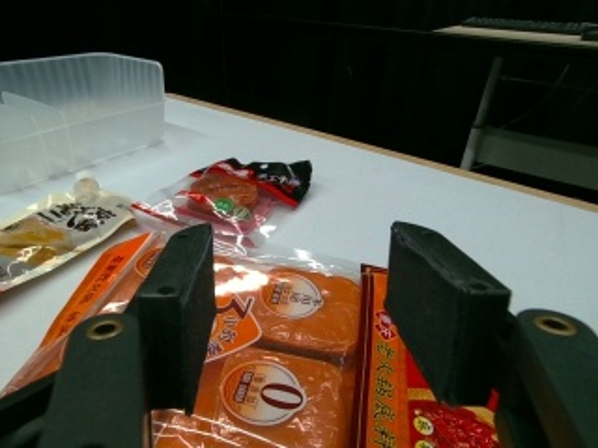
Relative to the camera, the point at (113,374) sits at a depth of two inches.
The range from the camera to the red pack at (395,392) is eight inches.
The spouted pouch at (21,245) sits ten inches from the camera.
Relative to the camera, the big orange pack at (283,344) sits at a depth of eight inches.
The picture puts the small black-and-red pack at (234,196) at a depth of fourteen inches.
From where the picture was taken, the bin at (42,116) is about fifteen inches away.
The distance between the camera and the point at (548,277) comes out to twelve inches.
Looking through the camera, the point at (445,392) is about three inches away.
